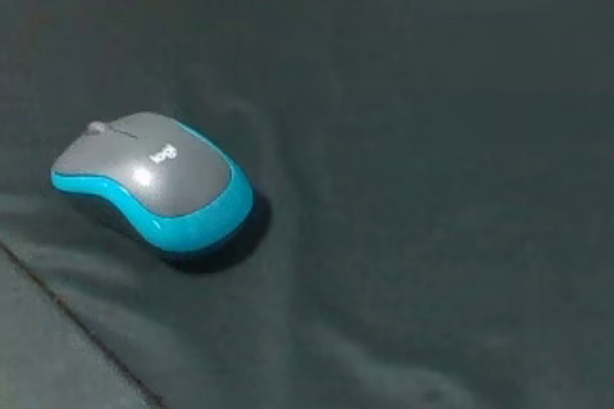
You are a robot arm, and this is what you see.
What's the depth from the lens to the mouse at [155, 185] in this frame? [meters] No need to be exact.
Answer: ~0.46 meters
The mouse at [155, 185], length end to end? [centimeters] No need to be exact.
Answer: ~8 centimeters
